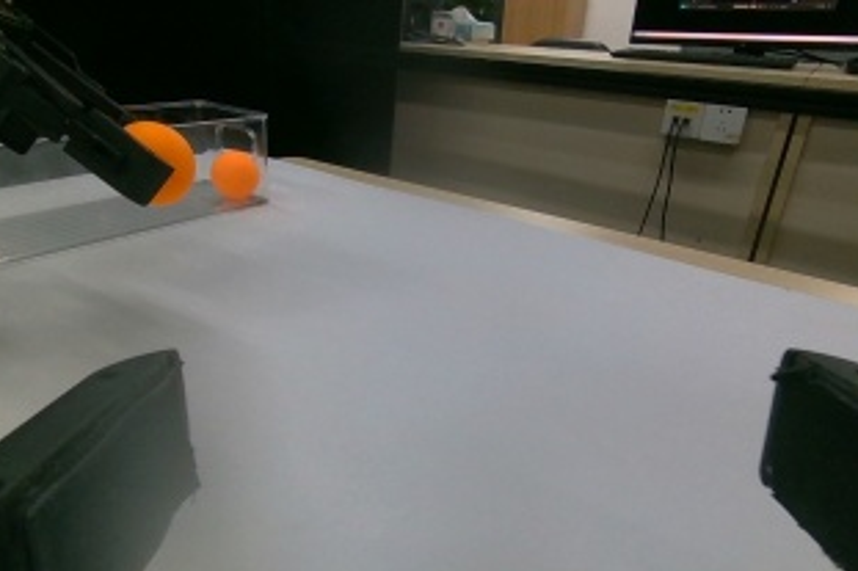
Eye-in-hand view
Input: If the orange ball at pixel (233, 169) swapped spots with whatever lies at the centre of the frame, would the orange ball head left or right?
Output: Right
Input: If the orange ball were slid straight up to the top edge of the photo, would it still be in the left half?
Output: Yes
